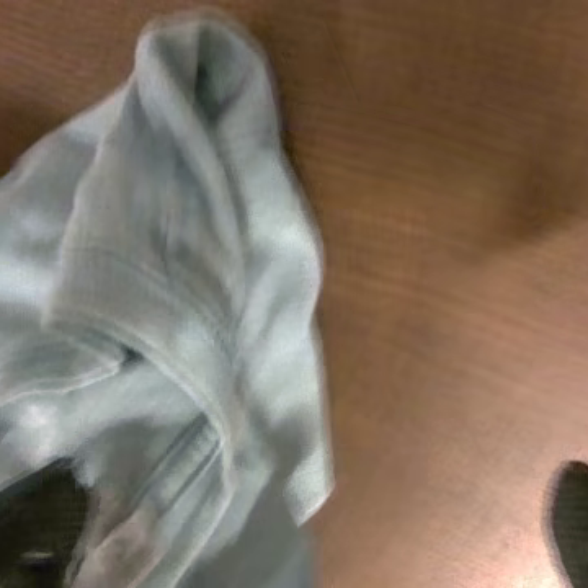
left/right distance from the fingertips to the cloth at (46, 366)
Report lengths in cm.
7.2 cm left.

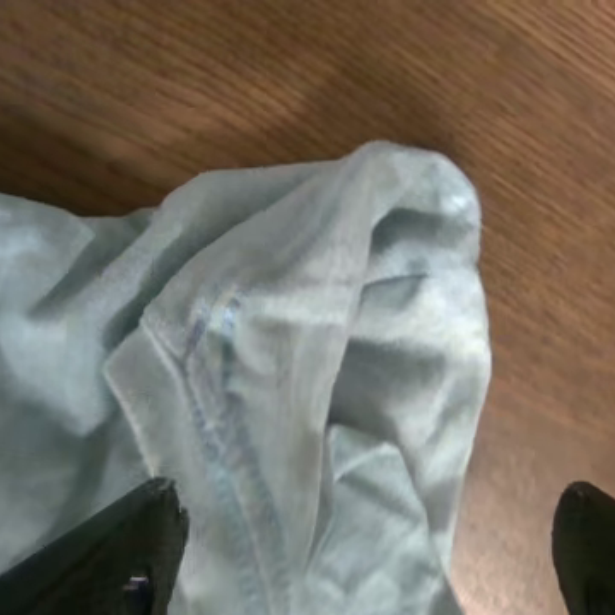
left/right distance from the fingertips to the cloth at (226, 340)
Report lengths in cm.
3.2 cm left.

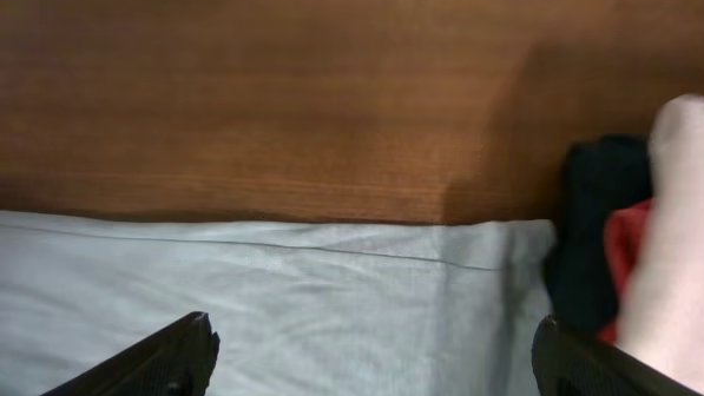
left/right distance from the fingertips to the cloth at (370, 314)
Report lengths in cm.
0.2 cm left.

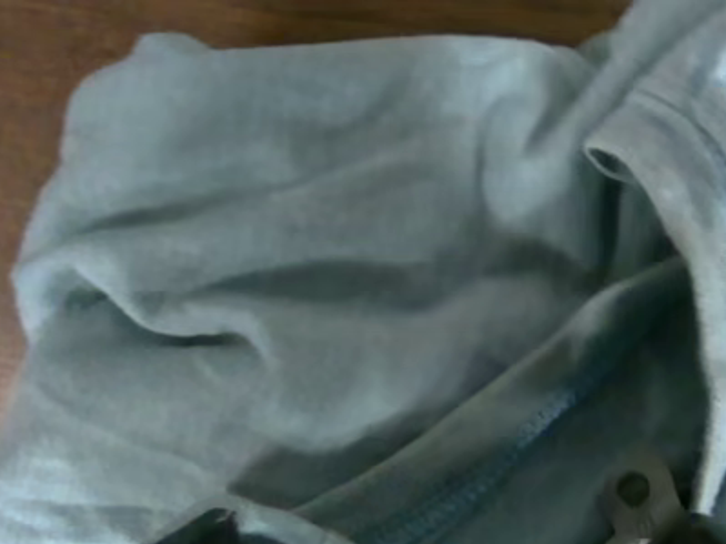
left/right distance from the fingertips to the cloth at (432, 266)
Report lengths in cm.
0.4 cm left.

